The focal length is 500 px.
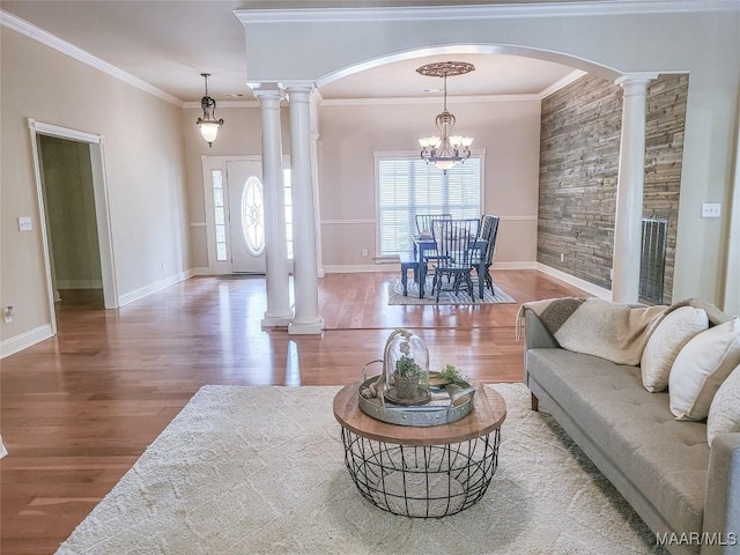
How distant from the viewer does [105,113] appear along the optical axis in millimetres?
6020

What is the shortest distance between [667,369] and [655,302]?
311 cm

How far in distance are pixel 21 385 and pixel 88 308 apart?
9.13ft

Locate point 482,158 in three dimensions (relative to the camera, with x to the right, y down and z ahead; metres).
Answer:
(1.90, -2.00, 8.43)

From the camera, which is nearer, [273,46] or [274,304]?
[273,46]

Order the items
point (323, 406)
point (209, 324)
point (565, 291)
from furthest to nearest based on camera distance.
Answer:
point (565, 291) → point (209, 324) → point (323, 406)

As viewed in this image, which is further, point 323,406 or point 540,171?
point 540,171

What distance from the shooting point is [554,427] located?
9.17 ft

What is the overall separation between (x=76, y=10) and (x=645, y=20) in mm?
4787

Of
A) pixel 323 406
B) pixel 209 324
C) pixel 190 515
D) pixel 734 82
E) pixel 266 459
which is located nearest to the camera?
pixel 190 515

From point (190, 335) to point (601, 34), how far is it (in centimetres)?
458

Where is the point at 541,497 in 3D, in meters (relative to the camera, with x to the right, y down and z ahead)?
(0.73, 0.94, 2.14)

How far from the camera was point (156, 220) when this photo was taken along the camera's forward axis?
7340 millimetres

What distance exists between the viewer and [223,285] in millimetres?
7730

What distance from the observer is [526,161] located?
8.44m

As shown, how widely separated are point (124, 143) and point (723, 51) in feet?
21.4

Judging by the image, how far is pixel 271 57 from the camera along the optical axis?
434 centimetres

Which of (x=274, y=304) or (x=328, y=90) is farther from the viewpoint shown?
(x=328, y=90)

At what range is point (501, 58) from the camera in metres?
5.95

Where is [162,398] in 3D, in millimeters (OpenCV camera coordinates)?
(-1391, 810, 3355)

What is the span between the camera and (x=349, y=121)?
8367mm

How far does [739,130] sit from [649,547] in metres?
3.84

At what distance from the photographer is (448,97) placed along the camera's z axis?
8250mm
